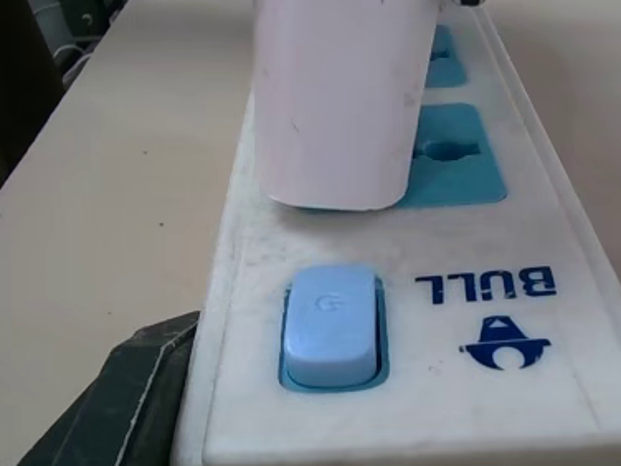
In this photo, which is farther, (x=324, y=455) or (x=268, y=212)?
(x=268, y=212)

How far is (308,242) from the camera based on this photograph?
9.3cm

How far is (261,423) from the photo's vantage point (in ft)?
0.226

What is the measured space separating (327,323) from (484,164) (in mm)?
45

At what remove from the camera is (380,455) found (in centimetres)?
6.5

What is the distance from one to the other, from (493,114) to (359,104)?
4.4 cm

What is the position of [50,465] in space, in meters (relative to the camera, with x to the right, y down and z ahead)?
(-0.024, 0.022, 0.062)

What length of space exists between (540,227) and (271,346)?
42 millimetres

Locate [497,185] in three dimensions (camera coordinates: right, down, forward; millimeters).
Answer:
(29, -7, 100)

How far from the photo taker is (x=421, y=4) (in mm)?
81

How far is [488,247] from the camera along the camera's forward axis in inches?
3.47

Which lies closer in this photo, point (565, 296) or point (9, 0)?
point (565, 296)

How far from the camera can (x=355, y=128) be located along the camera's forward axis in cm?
8.9

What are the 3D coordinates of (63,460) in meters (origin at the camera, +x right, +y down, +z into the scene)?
(-0.023, 0.022, 0.062)

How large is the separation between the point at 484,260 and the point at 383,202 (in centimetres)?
1.7

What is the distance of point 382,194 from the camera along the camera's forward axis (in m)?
0.093

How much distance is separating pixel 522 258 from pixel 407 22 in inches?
1.34

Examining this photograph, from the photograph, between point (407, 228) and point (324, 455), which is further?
point (407, 228)

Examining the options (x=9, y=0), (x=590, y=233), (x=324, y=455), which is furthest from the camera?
(x=9, y=0)

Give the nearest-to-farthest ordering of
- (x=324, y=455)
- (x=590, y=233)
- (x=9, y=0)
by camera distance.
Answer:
(x=324, y=455), (x=590, y=233), (x=9, y=0)

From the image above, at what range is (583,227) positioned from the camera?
91 mm

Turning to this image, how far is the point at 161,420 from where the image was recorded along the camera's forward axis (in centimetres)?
7.0
